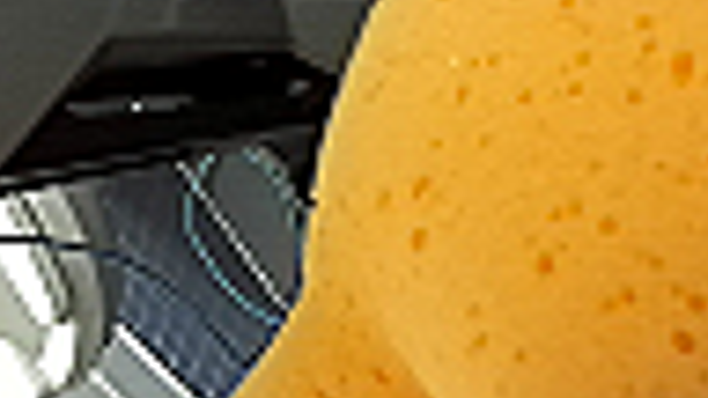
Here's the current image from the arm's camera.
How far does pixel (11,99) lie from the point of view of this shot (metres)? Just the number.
0.253
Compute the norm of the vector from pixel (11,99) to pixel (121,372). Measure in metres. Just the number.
1.235
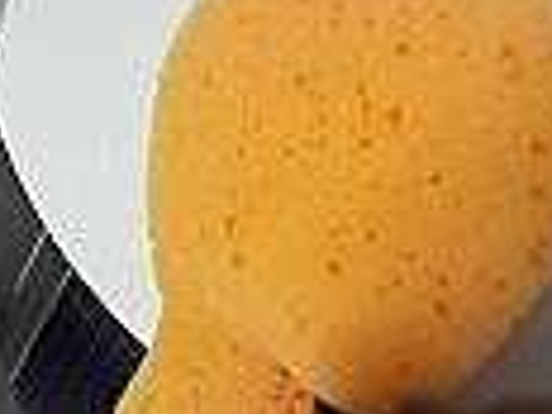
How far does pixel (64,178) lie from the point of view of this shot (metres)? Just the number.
0.254
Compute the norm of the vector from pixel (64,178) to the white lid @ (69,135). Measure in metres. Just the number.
0.026
